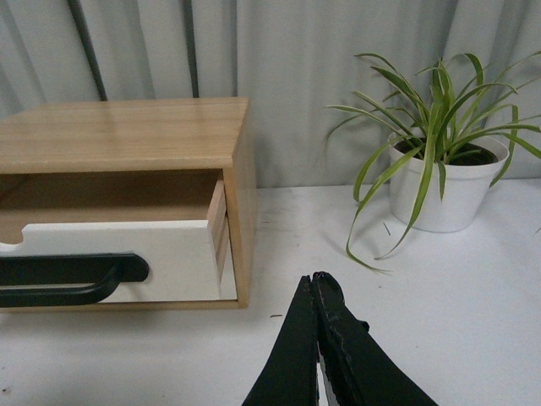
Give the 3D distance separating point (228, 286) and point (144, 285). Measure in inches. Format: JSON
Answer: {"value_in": 5.9}
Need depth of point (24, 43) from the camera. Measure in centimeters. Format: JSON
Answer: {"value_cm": 53.7}
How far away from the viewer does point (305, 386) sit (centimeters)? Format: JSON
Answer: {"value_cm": 6.1}
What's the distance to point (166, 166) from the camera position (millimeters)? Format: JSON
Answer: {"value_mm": 324}
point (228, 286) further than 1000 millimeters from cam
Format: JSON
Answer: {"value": false}
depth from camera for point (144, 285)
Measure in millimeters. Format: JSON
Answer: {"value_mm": 274}
